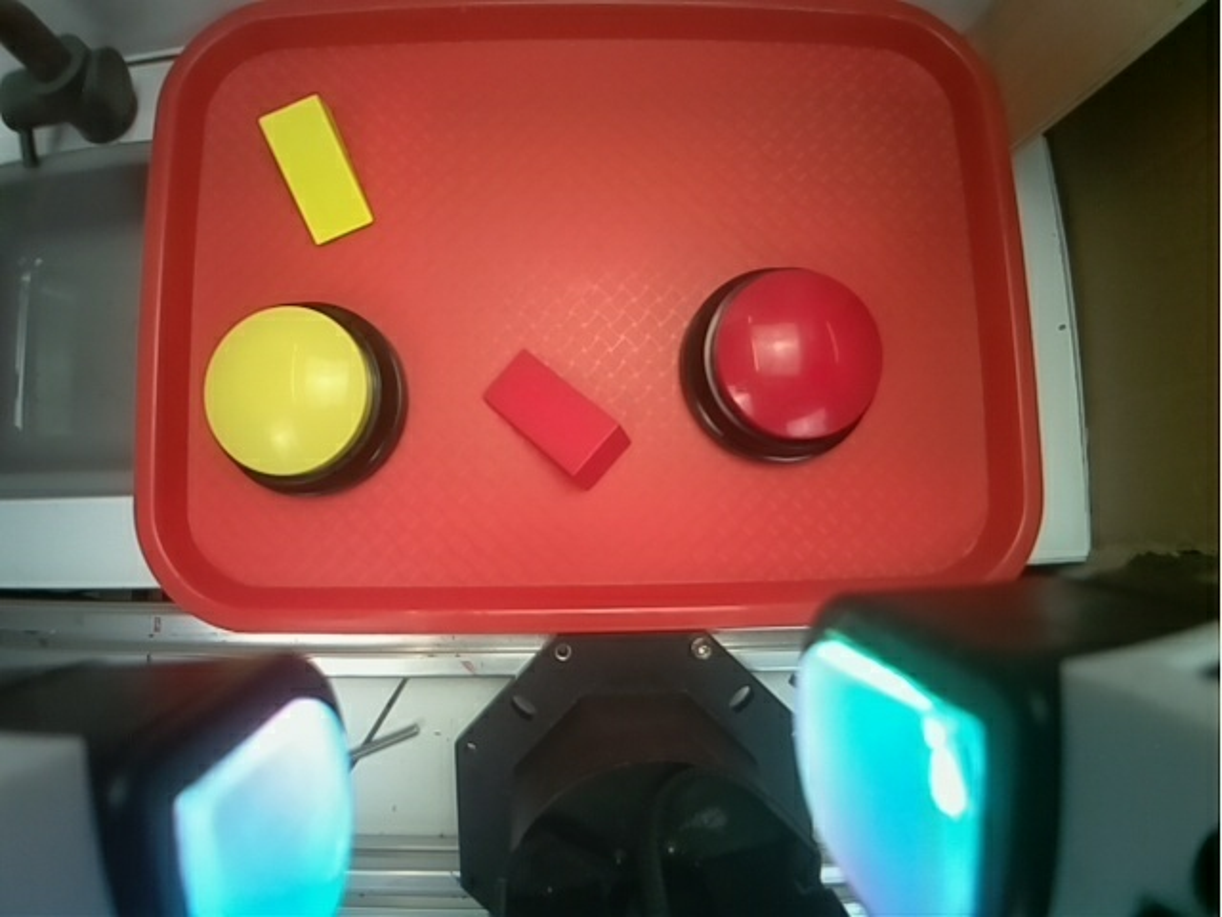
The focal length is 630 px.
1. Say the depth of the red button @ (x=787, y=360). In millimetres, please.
around 255 mm
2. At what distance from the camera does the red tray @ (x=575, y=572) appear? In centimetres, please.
around 28 cm
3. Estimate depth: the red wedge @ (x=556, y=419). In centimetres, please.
around 27 cm
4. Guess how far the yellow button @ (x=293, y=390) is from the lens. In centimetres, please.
around 25 cm
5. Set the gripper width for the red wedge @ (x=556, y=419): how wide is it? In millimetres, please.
around 31 mm
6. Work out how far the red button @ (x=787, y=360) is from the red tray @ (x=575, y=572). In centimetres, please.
around 13 cm
